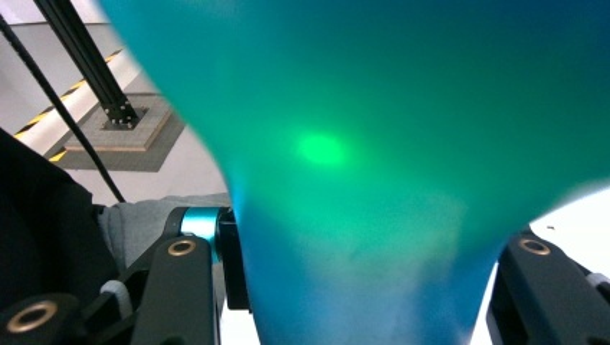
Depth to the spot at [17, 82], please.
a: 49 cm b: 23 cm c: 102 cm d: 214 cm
d: 214 cm
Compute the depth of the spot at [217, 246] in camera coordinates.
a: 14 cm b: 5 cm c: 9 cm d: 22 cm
c: 9 cm
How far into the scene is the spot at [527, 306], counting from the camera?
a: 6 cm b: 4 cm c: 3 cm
a: 6 cm
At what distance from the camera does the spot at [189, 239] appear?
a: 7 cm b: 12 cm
a: 7 cm
